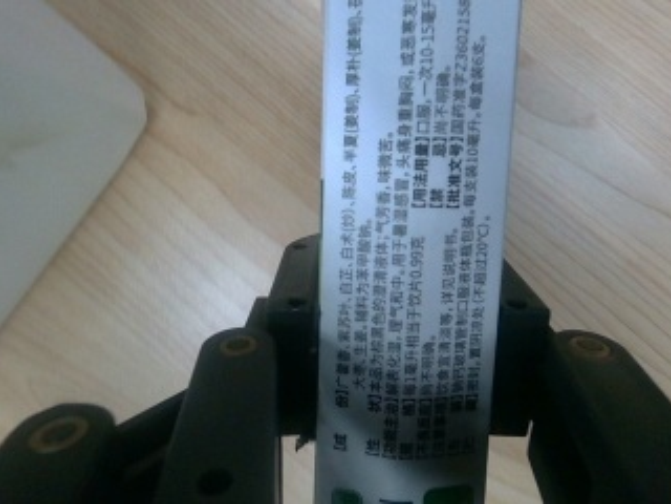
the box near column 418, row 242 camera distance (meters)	0.069
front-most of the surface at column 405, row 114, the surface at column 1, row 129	surface at column 405, row 114
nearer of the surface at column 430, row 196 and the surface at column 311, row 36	surface at column 430, row 196
